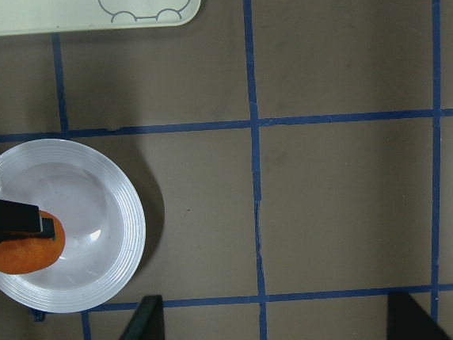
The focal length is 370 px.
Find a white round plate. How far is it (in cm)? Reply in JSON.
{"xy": [59, 176], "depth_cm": 47.1}
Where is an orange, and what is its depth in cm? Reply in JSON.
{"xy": [23, 256], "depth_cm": 38.8}
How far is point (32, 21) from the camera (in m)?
0.459
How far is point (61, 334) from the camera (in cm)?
51.5
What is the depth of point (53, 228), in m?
0.418
